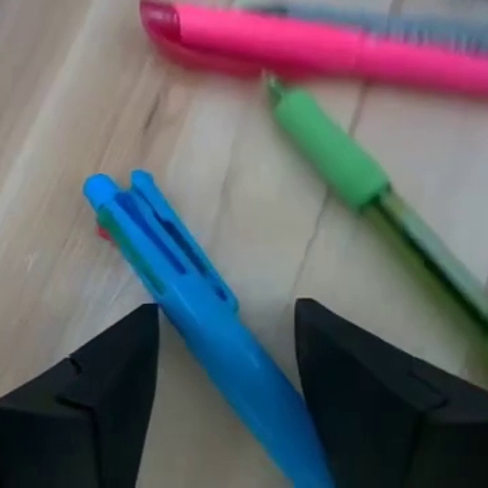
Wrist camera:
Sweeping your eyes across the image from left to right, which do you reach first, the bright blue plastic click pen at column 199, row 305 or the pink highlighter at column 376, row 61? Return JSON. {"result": "the bright blue plastic click pen"}
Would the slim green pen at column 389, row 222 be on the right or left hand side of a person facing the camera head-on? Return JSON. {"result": "left"}
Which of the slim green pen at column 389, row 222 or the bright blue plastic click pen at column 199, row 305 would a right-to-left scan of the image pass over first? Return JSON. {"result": "the slim green pen"}
